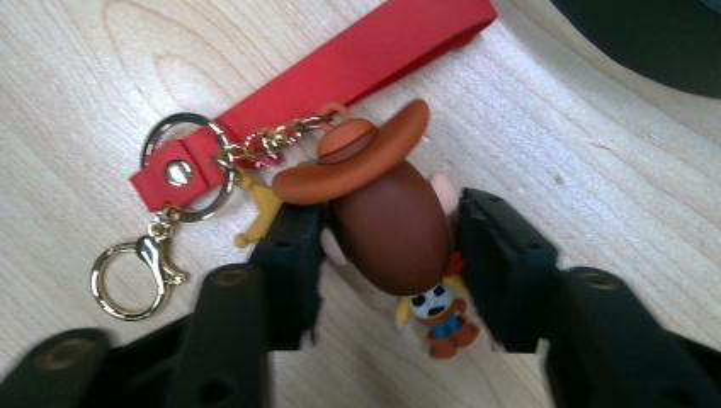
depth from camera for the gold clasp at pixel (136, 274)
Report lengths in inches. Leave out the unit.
4.3

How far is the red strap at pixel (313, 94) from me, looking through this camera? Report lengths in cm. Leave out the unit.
9.7

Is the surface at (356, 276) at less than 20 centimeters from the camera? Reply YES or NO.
YES

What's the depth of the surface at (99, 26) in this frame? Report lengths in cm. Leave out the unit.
10.6

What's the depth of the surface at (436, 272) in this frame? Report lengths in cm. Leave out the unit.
8.3

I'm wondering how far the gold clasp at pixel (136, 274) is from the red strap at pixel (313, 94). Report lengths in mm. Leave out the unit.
75

